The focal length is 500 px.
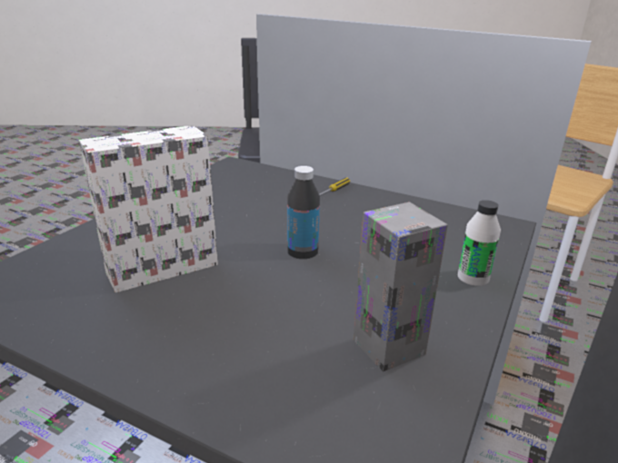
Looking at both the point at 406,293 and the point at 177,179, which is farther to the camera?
the point at 177,179

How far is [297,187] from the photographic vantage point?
0.83 metres

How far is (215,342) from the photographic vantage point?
0.68 meters

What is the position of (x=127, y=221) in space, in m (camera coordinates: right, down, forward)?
(-0.264, -0.015, 0.744)

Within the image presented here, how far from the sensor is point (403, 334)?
620 millimetres

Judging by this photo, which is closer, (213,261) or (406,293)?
(406,293)

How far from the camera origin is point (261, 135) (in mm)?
1482

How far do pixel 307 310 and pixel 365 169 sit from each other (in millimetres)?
694

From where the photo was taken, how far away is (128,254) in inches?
30.14

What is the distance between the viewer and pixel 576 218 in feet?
5.36

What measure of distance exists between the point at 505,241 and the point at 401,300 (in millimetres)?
455

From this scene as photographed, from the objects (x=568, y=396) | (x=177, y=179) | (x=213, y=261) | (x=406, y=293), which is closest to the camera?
(x=406, y=293)

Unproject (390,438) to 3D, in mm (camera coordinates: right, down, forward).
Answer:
(89, 226, 542)

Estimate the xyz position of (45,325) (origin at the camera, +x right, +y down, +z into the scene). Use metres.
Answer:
(-0.364, 0.130, 0.707)

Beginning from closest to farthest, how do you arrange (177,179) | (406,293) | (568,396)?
(406,293) < (177,179) < (568,396)

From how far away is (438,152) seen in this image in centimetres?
124.5

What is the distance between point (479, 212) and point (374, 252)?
272mm

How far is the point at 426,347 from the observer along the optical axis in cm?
65.5

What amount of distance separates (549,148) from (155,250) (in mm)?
872

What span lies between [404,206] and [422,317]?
14.0 cm

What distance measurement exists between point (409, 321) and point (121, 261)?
17.17 inches

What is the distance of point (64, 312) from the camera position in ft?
2.41
